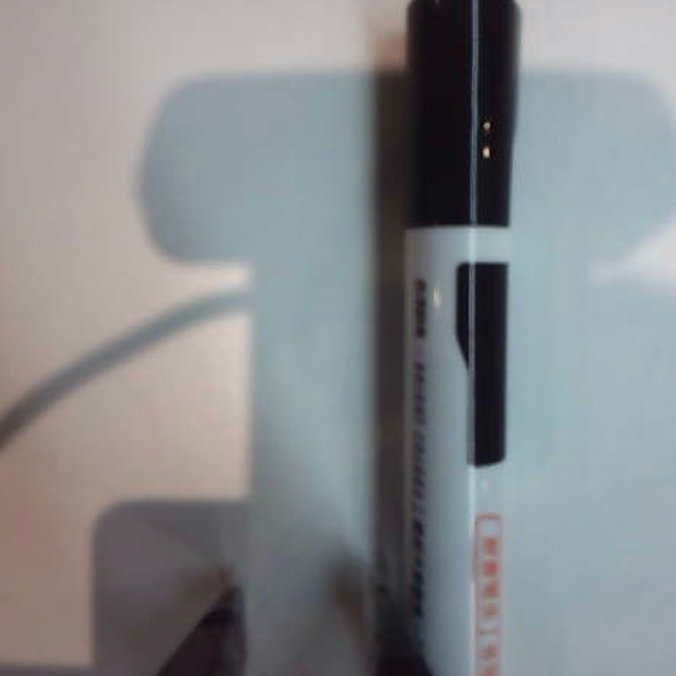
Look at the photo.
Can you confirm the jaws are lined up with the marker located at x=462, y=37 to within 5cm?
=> no
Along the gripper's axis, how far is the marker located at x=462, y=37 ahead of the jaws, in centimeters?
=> about 2.9cm
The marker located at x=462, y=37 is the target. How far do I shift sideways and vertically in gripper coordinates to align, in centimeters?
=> right by 2.0cm, up by 7.1cm
